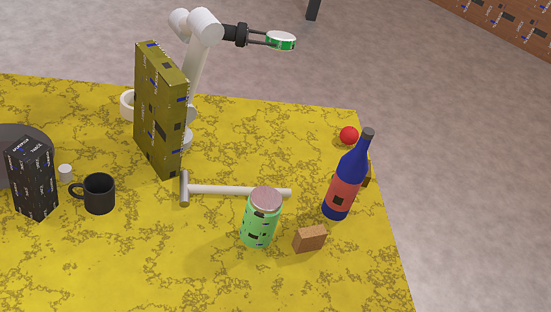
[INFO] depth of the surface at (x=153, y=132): 1.36 meters.
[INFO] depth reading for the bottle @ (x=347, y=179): 1.33 meters.
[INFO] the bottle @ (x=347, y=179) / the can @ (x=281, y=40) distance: 0.42 meters.
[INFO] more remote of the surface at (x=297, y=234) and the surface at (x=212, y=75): The surface at (x=212, y=75).
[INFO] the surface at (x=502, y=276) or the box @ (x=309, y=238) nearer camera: The box @ (x=309, y=238).
